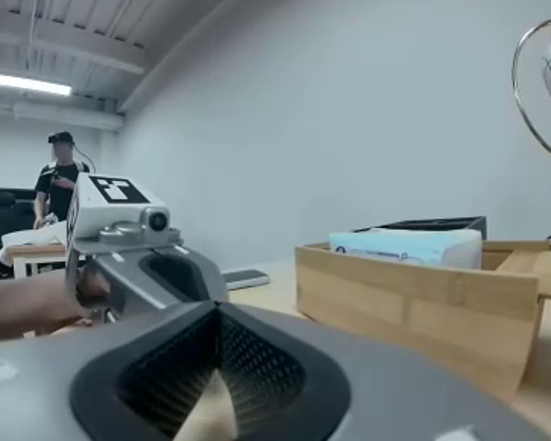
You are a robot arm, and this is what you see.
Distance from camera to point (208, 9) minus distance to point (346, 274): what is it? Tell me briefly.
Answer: By about 134 centimeters.
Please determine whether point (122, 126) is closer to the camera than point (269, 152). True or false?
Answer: false
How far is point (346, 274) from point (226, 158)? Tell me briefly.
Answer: Around 168 centimeters, point to point.
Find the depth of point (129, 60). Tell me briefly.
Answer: 209 centimeters from the camera.
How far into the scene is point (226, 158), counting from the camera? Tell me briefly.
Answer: 177 centimeters from the camera.
